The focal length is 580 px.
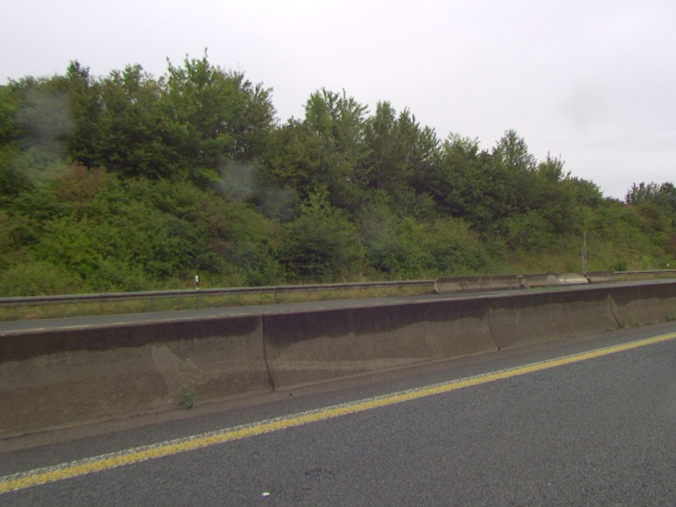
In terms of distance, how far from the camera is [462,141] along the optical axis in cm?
5103

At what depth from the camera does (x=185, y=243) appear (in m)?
28.7

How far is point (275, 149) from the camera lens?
38.2 m

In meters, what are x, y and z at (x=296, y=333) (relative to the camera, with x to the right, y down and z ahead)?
(-0.46, 0.87, 6.67)

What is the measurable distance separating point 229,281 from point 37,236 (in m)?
8.70

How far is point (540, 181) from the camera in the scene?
171 feet

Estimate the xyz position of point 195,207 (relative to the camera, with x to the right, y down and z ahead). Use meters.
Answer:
(-7.41, -2.34, 30.85)

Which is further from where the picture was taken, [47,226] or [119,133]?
[119,133]

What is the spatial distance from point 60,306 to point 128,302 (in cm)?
245

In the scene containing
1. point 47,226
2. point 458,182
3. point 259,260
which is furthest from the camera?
point 458,182

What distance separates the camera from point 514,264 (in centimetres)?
4244

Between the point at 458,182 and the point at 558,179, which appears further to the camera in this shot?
the point at 558,179

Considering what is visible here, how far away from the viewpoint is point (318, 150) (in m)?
38.4

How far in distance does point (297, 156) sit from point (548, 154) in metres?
33.3

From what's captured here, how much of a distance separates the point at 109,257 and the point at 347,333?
21935 millimetres

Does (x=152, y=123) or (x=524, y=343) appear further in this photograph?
(x=152, y=123)

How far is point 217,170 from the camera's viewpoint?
35.2m

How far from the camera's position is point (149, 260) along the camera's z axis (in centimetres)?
2825

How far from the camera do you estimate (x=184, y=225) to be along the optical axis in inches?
1181

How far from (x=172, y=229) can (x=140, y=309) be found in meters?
7.48

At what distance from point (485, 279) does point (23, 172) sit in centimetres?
2575

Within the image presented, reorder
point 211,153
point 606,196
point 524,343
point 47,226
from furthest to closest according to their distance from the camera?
point 606,196
point 211,153
point 47,226
point 524,343

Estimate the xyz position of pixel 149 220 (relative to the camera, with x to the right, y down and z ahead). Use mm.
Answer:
(-9057, -1517, 28502)
